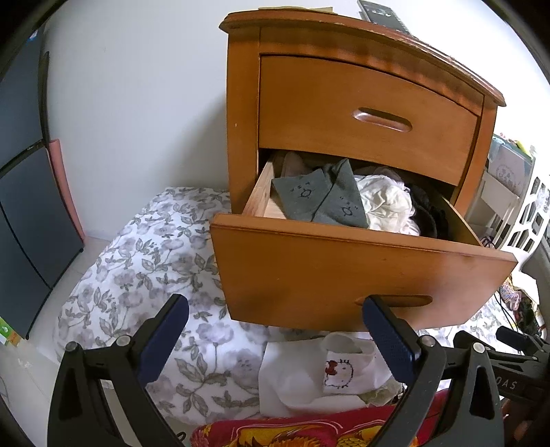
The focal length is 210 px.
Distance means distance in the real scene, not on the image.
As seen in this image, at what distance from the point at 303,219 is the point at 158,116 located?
28.32 inches

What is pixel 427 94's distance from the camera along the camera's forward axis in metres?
0.200

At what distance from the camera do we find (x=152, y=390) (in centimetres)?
24.1

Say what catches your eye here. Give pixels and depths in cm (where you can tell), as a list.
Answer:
- floral duvet (144, 261): 46.6 cm
- red flowered blanket (292, 430)

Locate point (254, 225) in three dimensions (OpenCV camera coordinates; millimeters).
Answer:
(-15, -8, 157)

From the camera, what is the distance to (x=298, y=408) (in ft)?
0.649

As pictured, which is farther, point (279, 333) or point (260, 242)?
point (279, 333)

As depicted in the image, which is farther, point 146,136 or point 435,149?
point 146,136

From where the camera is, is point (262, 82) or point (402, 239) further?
point (262, 82)

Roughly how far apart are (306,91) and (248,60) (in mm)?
94

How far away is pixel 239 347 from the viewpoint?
0.329 meters

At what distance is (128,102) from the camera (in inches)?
22.88

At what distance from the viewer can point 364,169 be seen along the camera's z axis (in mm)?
365

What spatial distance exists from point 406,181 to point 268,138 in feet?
0.969

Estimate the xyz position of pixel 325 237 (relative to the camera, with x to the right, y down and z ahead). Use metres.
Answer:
(0.037, 0.001, 0.151)

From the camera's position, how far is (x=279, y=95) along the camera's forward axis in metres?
0.251

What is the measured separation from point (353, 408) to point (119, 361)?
0.806 feet

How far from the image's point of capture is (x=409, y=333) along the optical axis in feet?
0.230
